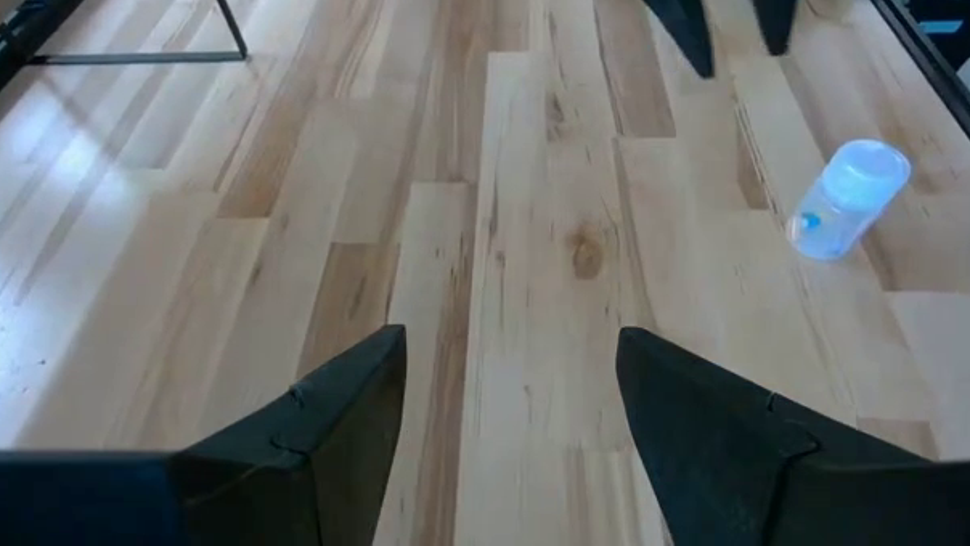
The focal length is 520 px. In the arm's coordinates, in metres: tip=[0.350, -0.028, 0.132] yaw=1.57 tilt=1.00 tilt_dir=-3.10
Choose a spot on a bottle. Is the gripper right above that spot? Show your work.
Bottle: pixel (864, 175)
Going straight down, the gripper lands at: (522, 504)
Gap right in the image: about 0.167 m
Gap up in the image: about 0.127 m
Image right, in the arm's axes = (cos(yaw), sin(yaw)) = (cos(1.57), sin(1.57)) = (0.001, 1.000)
Image up, in the arm's axes = (-sin(yaw), cos(yaw)) = (-1.000, 0.001)
Move = gap right * image right + gap up * image up = 0.167 * (0.001, 1.000) + 0.127 * (-1.000, 0.001) = (-0.127, 0.167) m
New position = tip + move = (0.350, -0.028) + (-0.127, 0.167) = (0.223, 0.139) m
Length of the move = sqrt((-0.127)^2 + 0.167^2) = 0.210 m
Lined up (within 0.02 m)? 0.210 >= 0.02, so no
